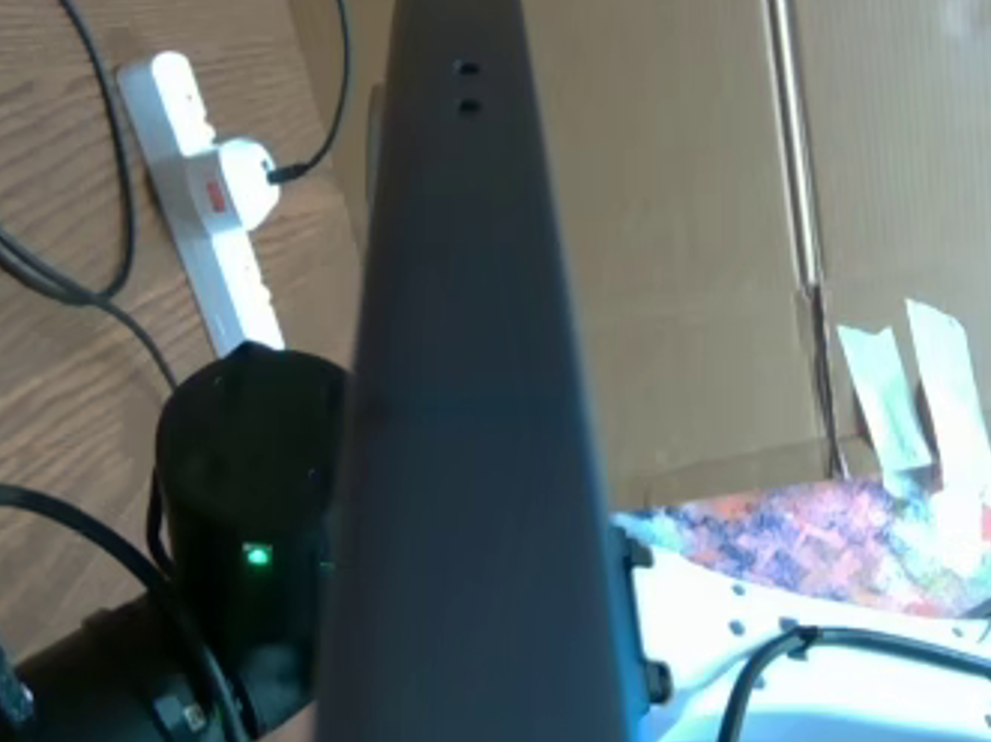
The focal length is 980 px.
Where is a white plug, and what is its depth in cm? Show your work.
Pixel: (208, 175)
Edge pixels: (169, 219), (271, 183)
Apparent size = sqrt((271 - 169)**2 + (219 - 183)**2) = 108 px
Physical size ~ 6.4 cm
Depth = focal length * physical size / apparent size = 980 * 6.4 / 108 = 58.1 cm
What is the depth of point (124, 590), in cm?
46.5
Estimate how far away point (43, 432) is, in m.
0.425
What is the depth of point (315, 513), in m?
0.236
